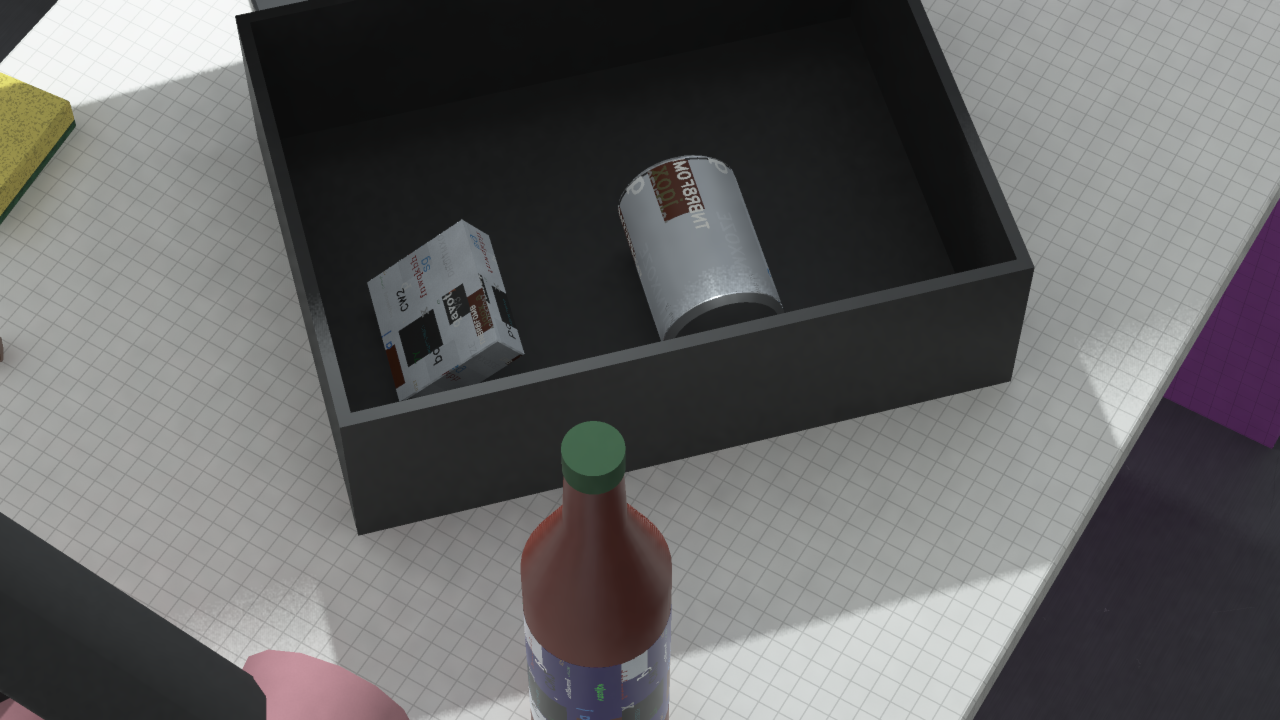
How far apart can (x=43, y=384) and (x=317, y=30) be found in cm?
26.9

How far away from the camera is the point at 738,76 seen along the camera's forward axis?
71.16 inches

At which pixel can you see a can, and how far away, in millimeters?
(696, 247), 1639 millimeters

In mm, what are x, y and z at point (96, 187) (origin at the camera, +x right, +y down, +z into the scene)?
(-341, -108, 1763)

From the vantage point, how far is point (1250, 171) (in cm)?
177.0

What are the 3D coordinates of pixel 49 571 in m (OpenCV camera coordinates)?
(-0.271, 0.097, 1.290)

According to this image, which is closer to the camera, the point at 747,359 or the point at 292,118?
the point at 747,359

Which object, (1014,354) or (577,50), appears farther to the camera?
(577,50)

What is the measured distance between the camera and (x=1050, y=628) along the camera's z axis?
247.0cm

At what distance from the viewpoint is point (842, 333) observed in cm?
158.7

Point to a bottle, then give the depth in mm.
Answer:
(597,594), 1371 mm

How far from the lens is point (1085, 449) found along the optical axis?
1660 mm

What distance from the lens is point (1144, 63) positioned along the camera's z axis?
1.817 m

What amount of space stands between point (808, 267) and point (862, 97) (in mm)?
138

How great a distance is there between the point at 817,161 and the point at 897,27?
10.2 centimetres

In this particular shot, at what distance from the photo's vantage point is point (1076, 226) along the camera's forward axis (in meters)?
1.747

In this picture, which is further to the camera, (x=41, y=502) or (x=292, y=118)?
(x=292, y=118)

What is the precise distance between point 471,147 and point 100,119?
239 millimetres

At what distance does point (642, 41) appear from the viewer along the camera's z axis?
1.797 meters
